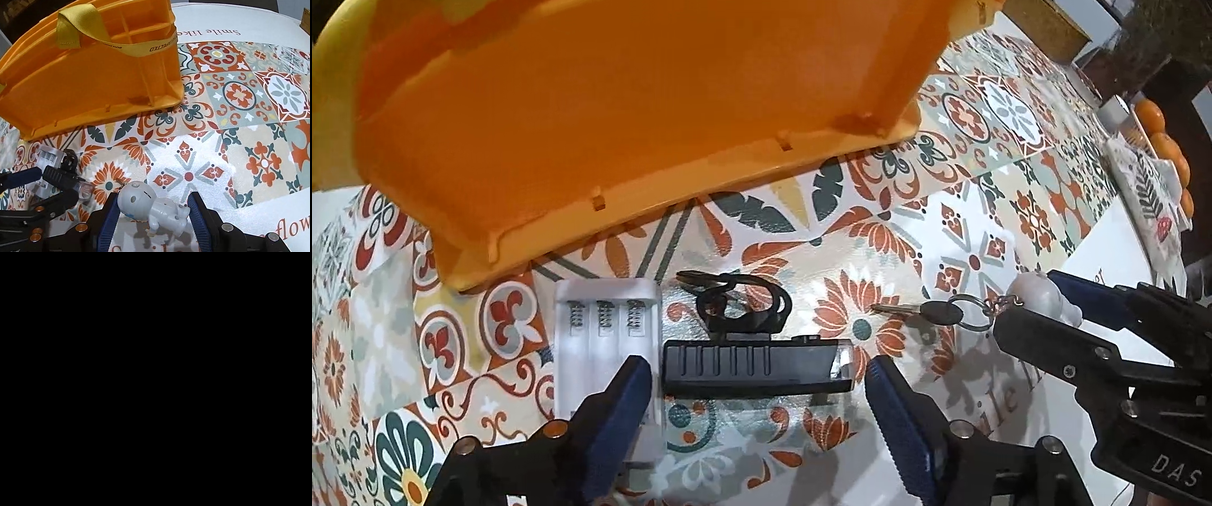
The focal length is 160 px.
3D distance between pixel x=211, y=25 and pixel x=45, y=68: 14.5 inches
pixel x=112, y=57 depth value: 5.6 inches
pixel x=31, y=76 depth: 5.2 inches
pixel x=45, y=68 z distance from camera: 5.0 inches
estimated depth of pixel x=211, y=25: 13.0 inches
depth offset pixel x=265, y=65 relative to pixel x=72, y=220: 3.0 inches
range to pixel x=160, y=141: 7.6 inches
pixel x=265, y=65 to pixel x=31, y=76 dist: 13.7 inches
